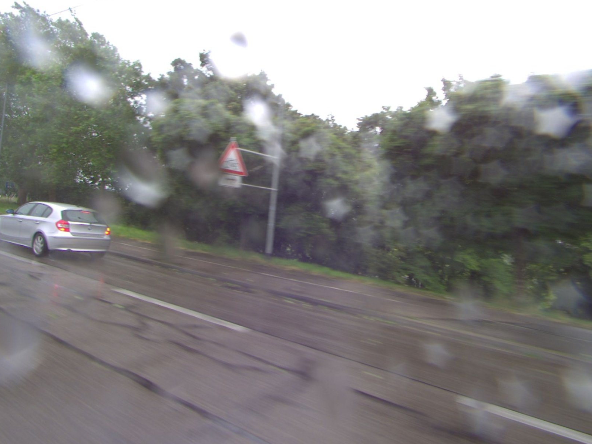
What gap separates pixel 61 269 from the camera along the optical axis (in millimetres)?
8734

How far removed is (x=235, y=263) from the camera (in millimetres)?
12175

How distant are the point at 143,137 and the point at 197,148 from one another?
11712mm

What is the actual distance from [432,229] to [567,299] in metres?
18.6

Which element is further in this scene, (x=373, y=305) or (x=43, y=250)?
(x=43, y=250)

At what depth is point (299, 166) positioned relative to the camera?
1334 cm

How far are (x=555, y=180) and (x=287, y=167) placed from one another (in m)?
8.73

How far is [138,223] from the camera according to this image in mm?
26049

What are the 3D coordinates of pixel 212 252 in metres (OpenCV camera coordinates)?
(-3.28, 1.17, 14.24)

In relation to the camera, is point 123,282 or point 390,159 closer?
point 123,282

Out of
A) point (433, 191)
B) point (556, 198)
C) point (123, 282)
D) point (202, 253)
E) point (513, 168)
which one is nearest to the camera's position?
point (123, 282)

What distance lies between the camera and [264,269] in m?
11.8

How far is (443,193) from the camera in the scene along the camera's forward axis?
10.1 metres

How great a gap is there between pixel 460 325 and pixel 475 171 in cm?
403

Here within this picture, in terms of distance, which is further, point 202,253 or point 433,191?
point 202,253

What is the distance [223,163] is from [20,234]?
5.88 m

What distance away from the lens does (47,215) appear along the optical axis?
1003 centimetres

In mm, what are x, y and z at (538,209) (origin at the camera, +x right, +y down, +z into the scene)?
(5822, -276, 8800)

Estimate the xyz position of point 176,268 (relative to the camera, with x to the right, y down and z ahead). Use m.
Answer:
(-3.45, 1.29, 10.51)

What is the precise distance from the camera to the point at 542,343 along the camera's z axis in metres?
6.50

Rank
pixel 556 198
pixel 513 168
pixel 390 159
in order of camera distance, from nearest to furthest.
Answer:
pixel 556 198 → pixel 513 168 → pixel 390 159

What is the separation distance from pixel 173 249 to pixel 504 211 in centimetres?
1173

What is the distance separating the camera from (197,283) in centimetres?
879
